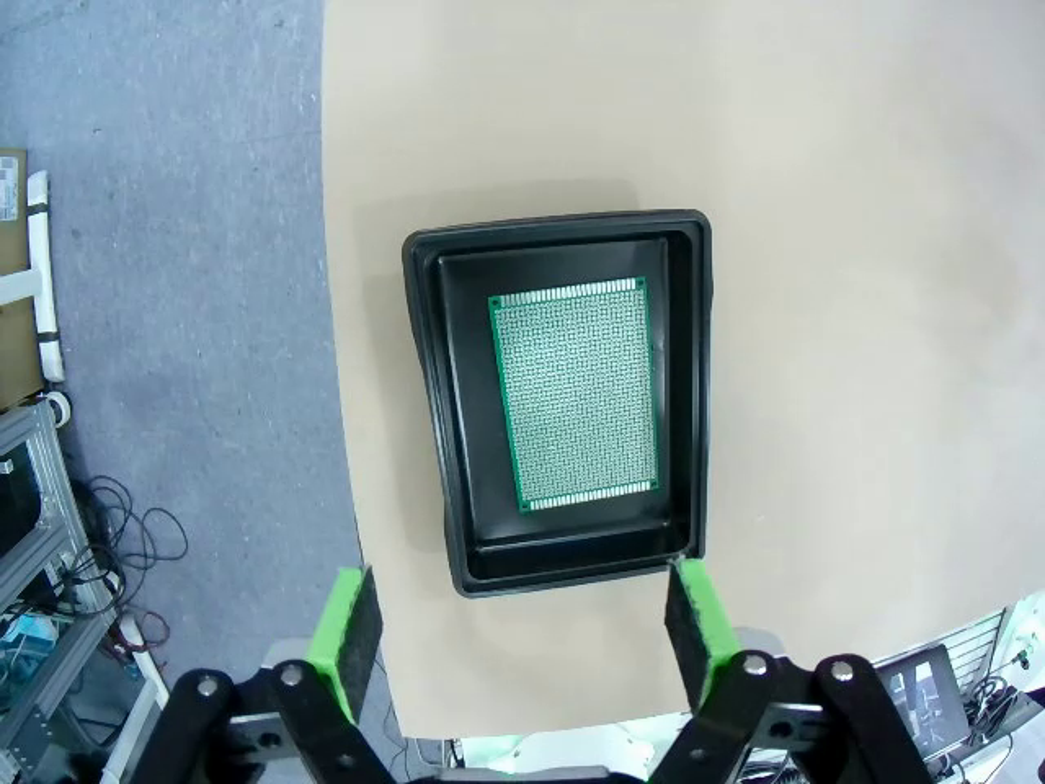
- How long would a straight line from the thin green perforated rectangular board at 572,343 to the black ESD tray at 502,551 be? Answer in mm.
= 121
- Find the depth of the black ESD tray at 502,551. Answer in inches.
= 12.6
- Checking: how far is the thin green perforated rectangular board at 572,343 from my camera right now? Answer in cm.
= 29.1
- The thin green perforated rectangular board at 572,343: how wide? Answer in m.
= 0.078
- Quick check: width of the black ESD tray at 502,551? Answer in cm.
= 13.1
